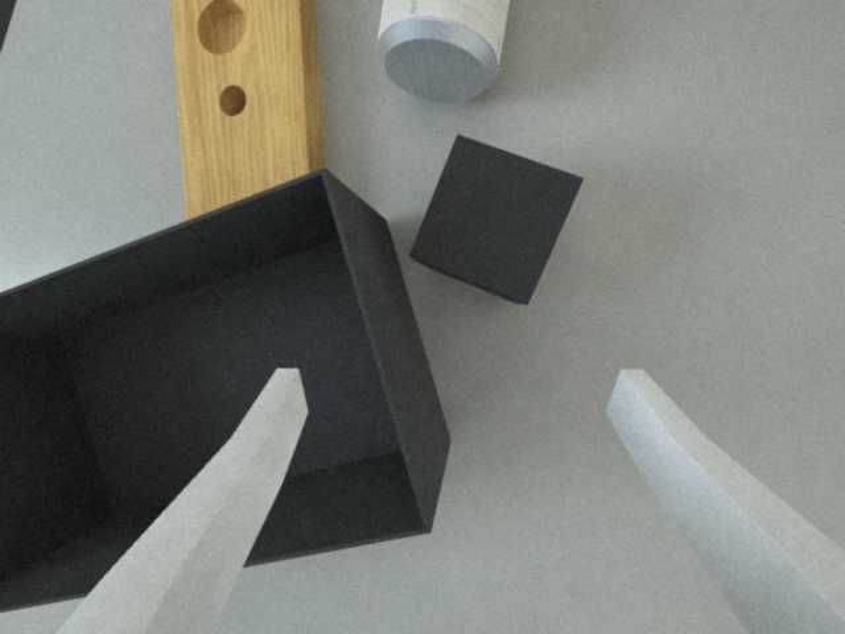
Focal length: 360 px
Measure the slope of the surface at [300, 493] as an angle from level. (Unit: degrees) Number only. 90
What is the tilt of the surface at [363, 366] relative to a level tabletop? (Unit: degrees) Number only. 0
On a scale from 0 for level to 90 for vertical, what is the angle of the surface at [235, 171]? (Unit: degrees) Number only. 0
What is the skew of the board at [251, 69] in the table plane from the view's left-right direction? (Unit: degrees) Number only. 87
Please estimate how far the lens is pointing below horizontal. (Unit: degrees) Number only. 80
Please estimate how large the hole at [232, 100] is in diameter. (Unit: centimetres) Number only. 1.5
